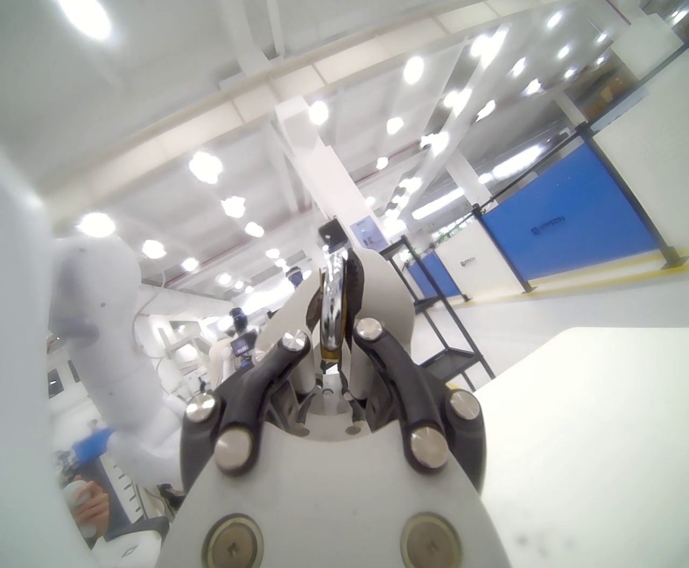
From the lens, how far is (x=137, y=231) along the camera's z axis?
156.02 inches

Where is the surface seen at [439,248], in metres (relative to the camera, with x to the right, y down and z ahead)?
(1.345, -0.333, 3.676)

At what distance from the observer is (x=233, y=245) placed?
18.684 ft

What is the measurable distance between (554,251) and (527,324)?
0.728 meters

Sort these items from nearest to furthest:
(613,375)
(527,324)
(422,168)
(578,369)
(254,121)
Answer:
(613,375)
(578,369)
(527,324)
(254,121)
(422,168)

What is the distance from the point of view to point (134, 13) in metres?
2.072

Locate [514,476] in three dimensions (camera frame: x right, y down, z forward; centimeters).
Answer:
(22.7, 27.5, 32.7)

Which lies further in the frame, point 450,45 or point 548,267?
point 450,45

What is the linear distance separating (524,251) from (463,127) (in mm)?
3905

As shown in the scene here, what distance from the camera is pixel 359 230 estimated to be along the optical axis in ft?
11.478

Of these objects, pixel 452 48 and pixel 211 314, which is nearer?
pixel 452 48

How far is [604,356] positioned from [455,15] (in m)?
4.850

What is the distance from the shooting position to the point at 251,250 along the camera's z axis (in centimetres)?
605.6

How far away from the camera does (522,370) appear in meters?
0.541

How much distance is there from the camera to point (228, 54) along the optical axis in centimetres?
285.8

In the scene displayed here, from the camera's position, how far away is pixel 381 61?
3.239 m

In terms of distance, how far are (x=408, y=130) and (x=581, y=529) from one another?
19.344 feet

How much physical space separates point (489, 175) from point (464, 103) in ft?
6.391

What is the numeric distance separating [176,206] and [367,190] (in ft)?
12.966

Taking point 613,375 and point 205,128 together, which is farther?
point 205,128

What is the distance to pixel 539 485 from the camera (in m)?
0.293

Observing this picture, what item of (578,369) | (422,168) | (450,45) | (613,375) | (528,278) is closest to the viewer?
(613,375)

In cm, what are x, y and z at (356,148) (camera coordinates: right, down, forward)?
(21.3, -235.7, 488.9)
